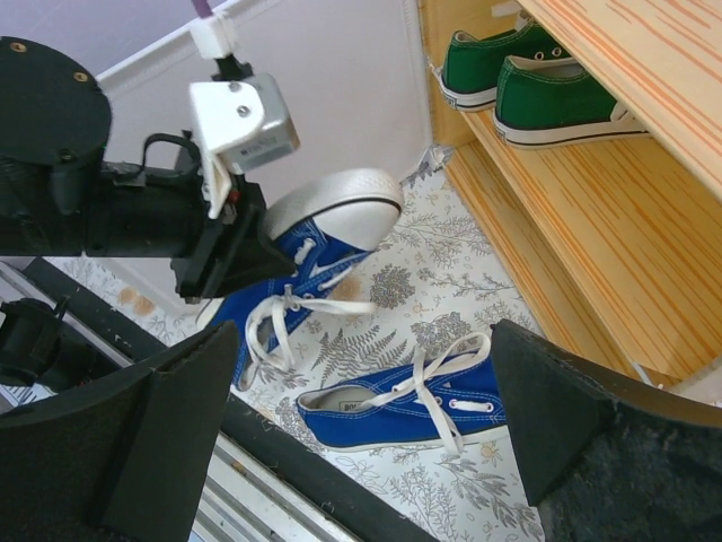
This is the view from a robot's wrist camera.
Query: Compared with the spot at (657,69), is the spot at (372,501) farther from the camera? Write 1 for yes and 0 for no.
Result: 1
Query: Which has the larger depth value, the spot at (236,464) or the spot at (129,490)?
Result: the spot at (236,464)
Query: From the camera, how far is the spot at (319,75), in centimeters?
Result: 42.9 centimeters
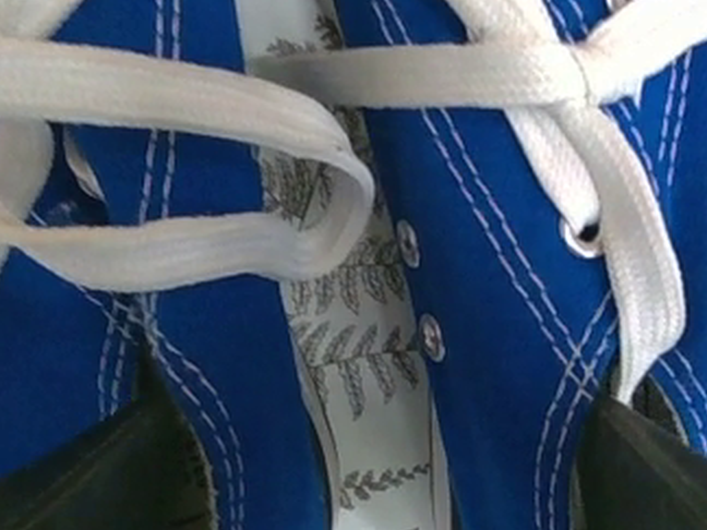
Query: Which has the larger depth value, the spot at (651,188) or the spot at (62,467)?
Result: the spot at (651,188)
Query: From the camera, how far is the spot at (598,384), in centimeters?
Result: 13.0 centimeters
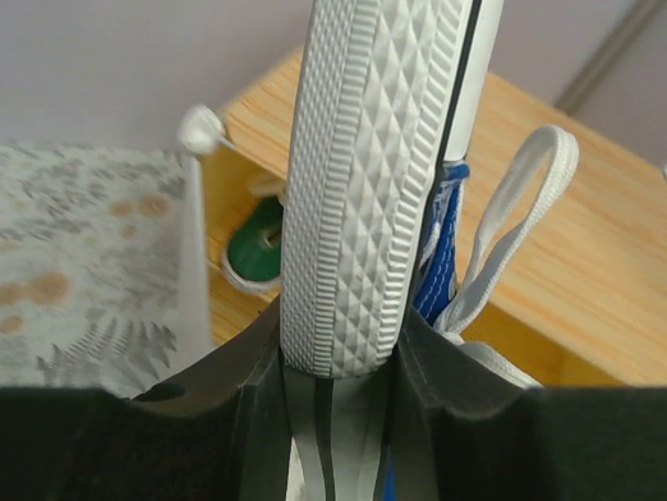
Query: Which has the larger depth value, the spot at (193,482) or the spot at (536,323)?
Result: the spot at (536,323)
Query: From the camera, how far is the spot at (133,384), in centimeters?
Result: 55.7 centimeters
